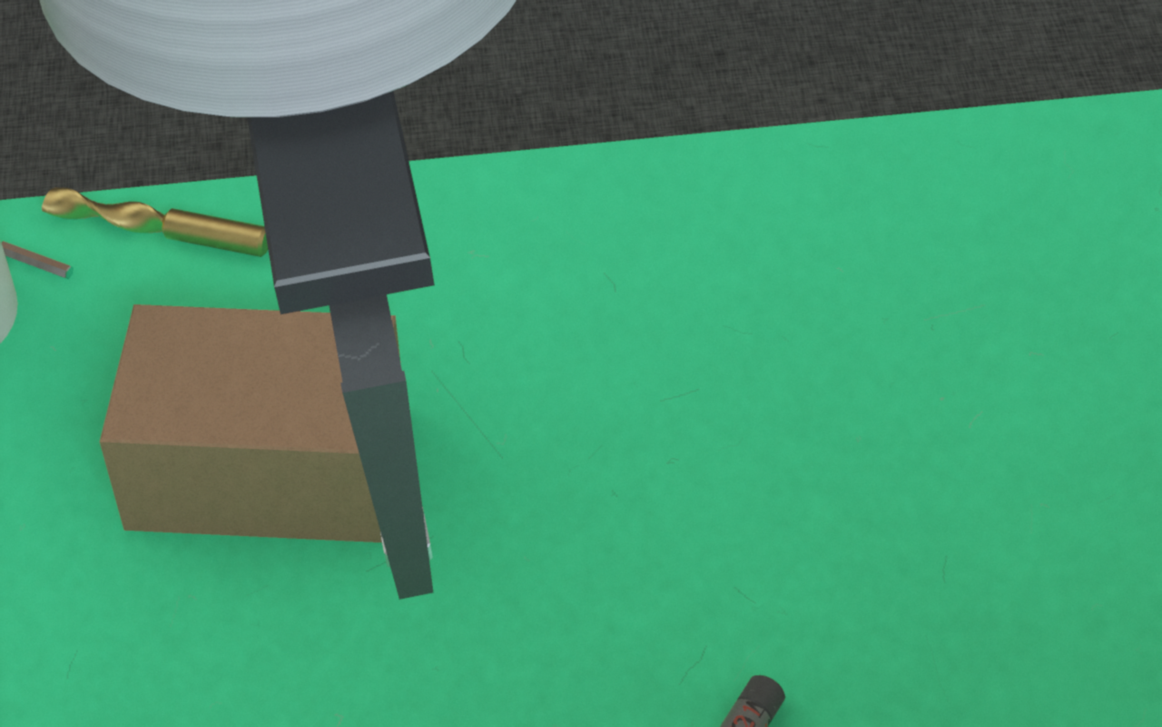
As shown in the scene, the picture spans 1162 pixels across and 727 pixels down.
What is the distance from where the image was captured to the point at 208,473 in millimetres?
769

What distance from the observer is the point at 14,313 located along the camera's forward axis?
85.8 cm

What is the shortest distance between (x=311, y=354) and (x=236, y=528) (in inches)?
2.57

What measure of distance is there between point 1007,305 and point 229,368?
0.286 m

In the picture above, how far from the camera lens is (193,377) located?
77.5 centimetres

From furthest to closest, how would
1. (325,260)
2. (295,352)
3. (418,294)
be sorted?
1. (418,294)
2. (295,352)
3. (325,260)

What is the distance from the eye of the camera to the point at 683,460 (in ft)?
2.672

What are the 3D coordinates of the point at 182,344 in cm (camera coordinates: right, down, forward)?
(-13.3, -0.6, 78.4)

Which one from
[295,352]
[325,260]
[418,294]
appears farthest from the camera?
[418,294]

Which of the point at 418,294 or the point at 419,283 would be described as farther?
the point at 418,294

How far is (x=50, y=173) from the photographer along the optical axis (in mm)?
2073

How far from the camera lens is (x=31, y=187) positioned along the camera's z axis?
206.2 centimetres

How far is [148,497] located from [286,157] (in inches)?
19.78

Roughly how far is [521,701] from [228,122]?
1429mm

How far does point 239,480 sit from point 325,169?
487 mm

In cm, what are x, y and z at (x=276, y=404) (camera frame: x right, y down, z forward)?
(-10.0, 1.4, 76.7)

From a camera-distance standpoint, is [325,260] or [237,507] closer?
[325,260]

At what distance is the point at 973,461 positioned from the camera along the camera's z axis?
2.667ft

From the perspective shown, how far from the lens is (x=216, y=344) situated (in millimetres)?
784

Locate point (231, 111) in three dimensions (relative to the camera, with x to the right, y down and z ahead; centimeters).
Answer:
(-4.4, -3.2, 29.6)

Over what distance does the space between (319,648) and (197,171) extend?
135.6 centimetres

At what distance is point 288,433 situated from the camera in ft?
2.491

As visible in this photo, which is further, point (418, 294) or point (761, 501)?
point (418, 294)
